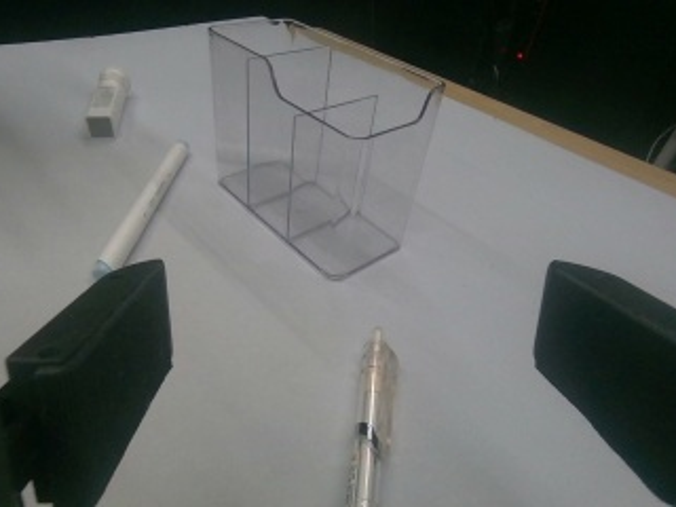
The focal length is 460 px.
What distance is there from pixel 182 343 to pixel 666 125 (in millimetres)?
1758

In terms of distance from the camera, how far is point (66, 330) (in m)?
0.062

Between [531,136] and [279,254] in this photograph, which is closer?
[279,254]

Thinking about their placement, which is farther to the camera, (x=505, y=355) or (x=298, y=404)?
(x=505, y=355)

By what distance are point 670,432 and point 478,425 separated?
0.451 ft

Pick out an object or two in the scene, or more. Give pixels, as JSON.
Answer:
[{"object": "clear pen", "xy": [372, 419]}]

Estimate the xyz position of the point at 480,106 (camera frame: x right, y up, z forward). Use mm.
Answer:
(159, 166, 532)

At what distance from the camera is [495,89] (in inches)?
75.56

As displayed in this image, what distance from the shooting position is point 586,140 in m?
0.499

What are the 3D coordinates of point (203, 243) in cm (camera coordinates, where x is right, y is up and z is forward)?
(-8.0, 0.6, 26.6)

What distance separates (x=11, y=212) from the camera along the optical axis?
263mm

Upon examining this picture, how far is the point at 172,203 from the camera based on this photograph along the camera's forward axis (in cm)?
29.2

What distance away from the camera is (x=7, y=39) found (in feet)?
1.679

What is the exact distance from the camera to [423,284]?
26.5 cm

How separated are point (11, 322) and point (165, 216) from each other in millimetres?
105

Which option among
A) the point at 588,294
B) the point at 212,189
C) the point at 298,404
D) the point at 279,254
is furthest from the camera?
the point at 212,189

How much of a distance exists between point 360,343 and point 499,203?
177 mm

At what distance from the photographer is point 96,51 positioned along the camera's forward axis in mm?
487
